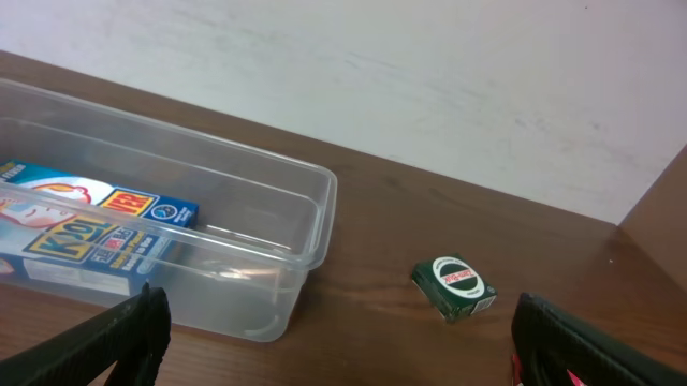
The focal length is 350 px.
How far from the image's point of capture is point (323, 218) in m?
0.259

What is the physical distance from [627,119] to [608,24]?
161 mm

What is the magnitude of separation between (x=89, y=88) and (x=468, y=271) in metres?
0.605

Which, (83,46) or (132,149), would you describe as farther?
(83,46)

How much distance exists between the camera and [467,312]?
338 mm

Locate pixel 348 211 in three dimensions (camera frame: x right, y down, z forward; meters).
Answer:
(0.010, 0.026, 0.448)

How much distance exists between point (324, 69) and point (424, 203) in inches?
10.36

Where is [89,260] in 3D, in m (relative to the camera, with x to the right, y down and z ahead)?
(-0.169, 0.046, 0.232)

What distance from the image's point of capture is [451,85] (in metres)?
0.552

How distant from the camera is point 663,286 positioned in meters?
0.511

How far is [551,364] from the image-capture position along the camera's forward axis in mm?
81

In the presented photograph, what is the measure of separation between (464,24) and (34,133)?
1.756 feet

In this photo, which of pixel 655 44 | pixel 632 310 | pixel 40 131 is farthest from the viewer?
pixel 655 44

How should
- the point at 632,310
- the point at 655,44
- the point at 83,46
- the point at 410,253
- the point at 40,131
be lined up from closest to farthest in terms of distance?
the point at 40,131, the point at 410,253, the point at 632,310, the point at 655,44, the point at 83,46

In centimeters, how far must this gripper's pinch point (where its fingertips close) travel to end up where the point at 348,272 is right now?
26.3

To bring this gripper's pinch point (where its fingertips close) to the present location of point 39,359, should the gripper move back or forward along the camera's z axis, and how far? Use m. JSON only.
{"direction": "back", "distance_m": 0.035}

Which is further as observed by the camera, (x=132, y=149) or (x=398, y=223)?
(x=398, y=223)

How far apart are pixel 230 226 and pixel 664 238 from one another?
2.244 feet

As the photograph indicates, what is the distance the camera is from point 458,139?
23.46 inches

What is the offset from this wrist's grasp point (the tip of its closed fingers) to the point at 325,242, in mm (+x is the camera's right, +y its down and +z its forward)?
(-10, 0, 139)

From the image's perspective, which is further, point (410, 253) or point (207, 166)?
point (410, 253)

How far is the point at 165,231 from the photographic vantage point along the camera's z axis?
8.09 inches

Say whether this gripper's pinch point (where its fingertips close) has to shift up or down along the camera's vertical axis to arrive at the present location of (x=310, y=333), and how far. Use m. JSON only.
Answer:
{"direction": "down", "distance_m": 0.081}

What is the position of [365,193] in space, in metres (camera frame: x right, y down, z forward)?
(0.036, 0.003, 0.501)

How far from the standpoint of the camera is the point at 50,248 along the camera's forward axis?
0.234 meters

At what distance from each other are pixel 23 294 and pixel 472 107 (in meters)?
0.585

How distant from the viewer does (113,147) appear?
0.315 m
